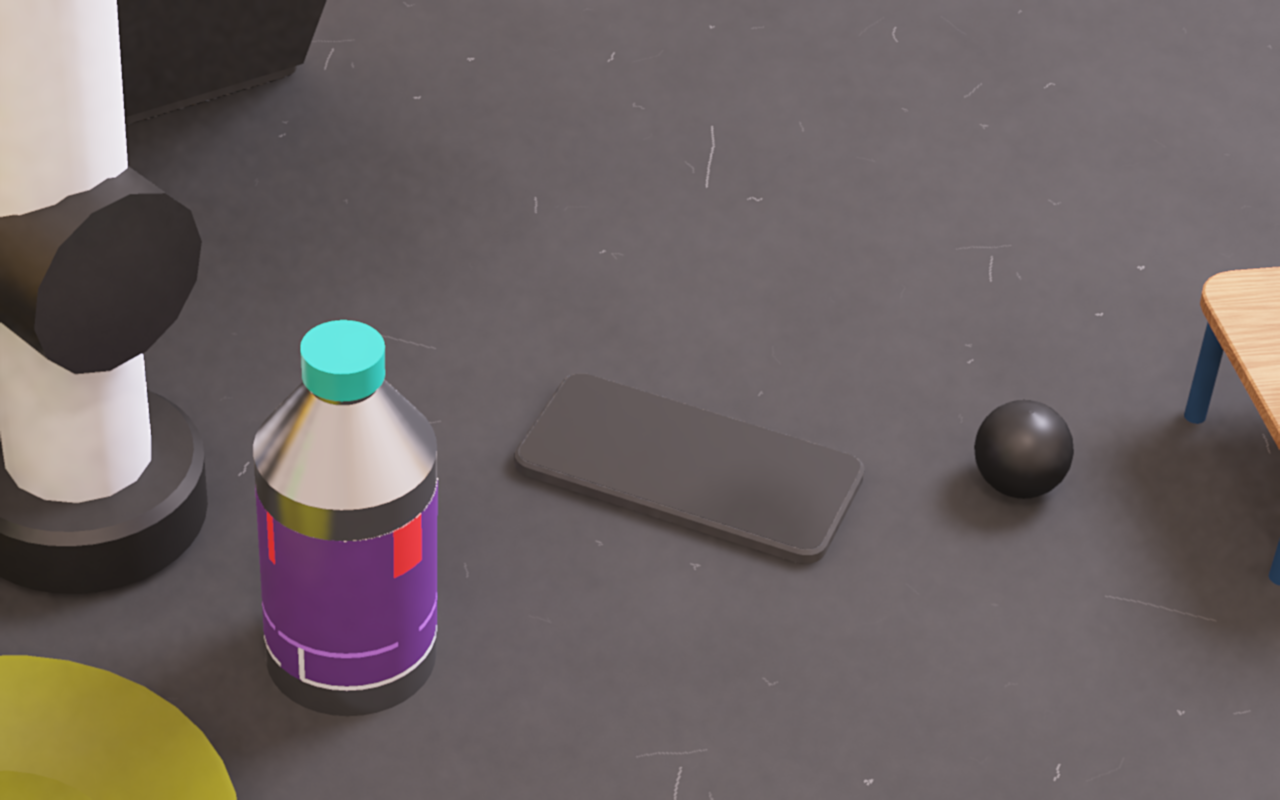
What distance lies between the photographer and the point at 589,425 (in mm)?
1133

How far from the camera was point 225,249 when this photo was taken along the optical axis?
122.7 centimetres

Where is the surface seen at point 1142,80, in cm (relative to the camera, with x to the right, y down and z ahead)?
(26.9, -17.1, 138.0)

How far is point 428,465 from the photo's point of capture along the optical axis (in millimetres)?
953

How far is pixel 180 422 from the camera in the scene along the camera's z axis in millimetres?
1080

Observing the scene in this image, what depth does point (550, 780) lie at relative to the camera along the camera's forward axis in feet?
3.24

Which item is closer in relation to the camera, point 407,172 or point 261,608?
point 261,608

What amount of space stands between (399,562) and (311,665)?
0.06 meters

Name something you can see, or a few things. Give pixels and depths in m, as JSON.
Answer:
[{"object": "ball", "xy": [1024, 449], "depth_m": 1.095}]

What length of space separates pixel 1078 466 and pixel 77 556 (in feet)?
1.43

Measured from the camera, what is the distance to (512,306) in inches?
47.47

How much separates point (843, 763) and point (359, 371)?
24.9 centimetres

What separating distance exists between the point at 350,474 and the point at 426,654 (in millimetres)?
110

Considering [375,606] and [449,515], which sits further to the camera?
[449,515]

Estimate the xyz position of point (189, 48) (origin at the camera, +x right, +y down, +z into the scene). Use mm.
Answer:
(-220, -172, 1258)

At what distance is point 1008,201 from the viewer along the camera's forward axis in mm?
1290

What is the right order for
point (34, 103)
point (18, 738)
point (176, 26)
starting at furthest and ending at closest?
point (176, 26)
point (18, 738)
point (34, 103)

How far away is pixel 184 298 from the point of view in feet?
3.27
